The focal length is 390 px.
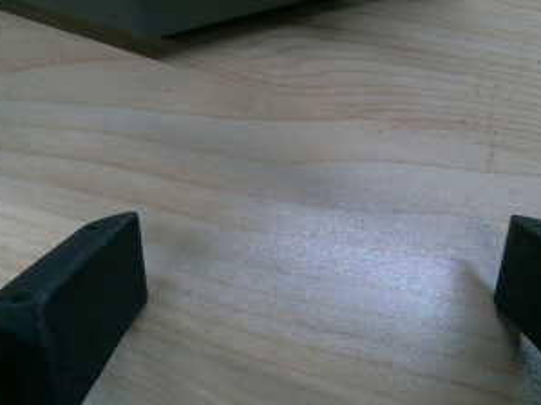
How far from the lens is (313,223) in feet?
0.309

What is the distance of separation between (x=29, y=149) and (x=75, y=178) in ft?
0.055

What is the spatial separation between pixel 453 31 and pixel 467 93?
27 mm

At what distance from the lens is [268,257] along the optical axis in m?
0.090

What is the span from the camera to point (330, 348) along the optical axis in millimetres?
81

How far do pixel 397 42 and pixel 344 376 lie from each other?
10.0cm

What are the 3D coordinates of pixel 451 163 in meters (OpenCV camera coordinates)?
(0.048, -0.010, 0.102)

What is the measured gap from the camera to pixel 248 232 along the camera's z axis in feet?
0.307

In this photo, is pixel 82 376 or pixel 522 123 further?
pixel 522 123

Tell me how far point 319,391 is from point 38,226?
0.074m

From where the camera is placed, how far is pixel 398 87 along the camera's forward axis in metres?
0.114

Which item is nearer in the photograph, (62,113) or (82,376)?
(82,376)

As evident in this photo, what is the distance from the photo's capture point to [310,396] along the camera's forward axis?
0.251ft

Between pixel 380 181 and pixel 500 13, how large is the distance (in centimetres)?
8.3

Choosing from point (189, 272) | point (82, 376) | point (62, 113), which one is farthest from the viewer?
point (62, 113)

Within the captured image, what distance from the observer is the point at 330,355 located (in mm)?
80

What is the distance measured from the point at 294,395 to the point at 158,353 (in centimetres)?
2.9

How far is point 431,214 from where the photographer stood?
0.311 feet

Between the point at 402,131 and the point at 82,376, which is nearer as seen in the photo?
the point at 82,376

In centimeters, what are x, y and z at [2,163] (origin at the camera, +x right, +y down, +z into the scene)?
(-7.0, -1.0, 10.4)

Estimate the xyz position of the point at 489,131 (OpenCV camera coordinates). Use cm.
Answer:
(6.1, -2.0, 10.6)

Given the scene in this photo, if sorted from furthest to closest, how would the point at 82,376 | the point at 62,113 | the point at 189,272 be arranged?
the point at 62,113 → the point at 189,272 → the point at 82,376

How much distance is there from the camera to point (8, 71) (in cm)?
12.0
